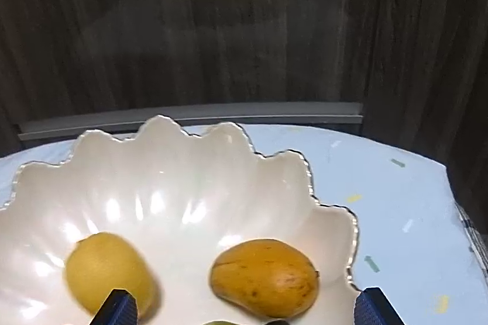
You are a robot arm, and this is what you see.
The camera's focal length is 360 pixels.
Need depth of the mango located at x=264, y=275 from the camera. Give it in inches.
8.2 inches.
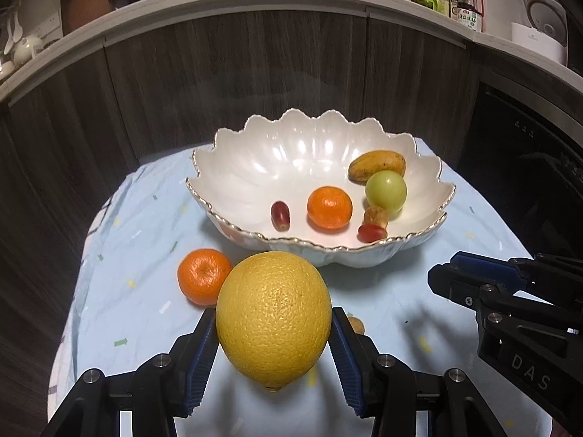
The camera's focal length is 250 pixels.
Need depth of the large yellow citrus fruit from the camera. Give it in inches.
3.6 inches.
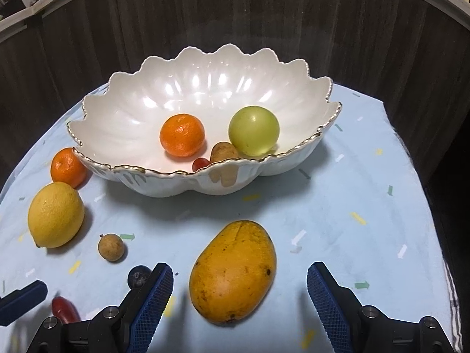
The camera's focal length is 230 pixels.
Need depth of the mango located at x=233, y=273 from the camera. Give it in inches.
5.0 inches.
